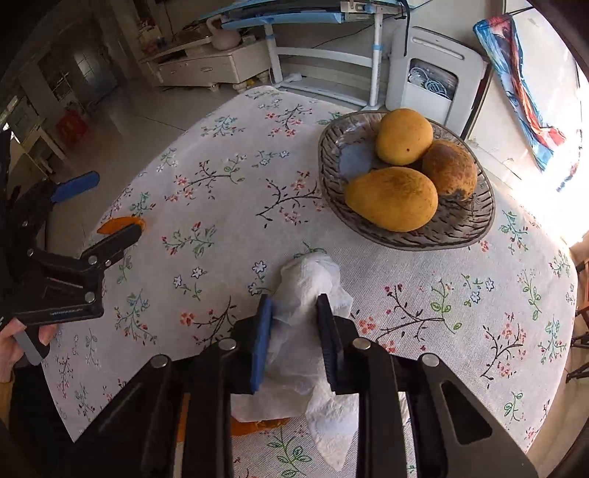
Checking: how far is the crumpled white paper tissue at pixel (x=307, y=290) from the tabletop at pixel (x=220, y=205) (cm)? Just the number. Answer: 10.5
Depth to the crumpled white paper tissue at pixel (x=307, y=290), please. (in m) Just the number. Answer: 0.111
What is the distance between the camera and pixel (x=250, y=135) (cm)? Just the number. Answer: 20.7
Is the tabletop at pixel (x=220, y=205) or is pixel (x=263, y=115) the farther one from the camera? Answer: pixel (x=263, y=115)
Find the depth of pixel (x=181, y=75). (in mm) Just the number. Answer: 1159
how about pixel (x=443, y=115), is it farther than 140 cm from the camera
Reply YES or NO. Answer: NO
